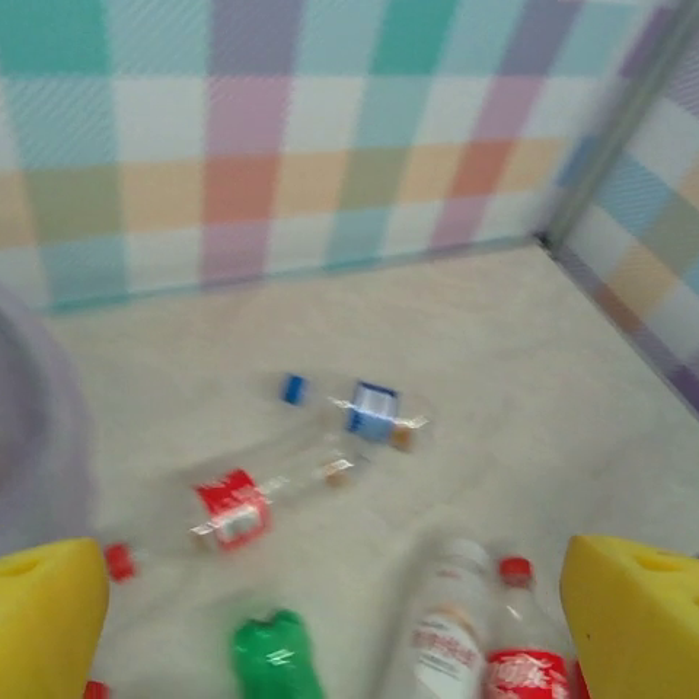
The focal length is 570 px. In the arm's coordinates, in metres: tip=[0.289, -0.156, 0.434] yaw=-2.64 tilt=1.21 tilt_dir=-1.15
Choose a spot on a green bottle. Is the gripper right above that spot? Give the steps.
Green bottle: at (271, 656)
Spot straight below the gripper: below the image
Gap right in the image ≈ 0.031 m
Gap up in the image ≈ 0.080 m
Image right, in the arm's axes = (cos(yaw), sin(yaw)) = (cos(-2.64), sin(-2.64)) = (-0.877, -0.481)
Image up, in the arm's axes = (-sin(yaw), cos(yaw)) = (0.481, -0.877)
Move = gap right × image right + gap up × image up = 0.031 × (-0.877, -0.481) + 0.080 × (0.481, -0.877) = (0.011, -0.085) m
Goal = tip + move = (0.289, -0.156) + (0.011, -0.085) = (0.300, -0.241) m
Distance to move = √(0.011² + (-0.085)²) = 0.086 m
Lined up (within 0.02 m)? 0.086 ≥ 0.02, so no
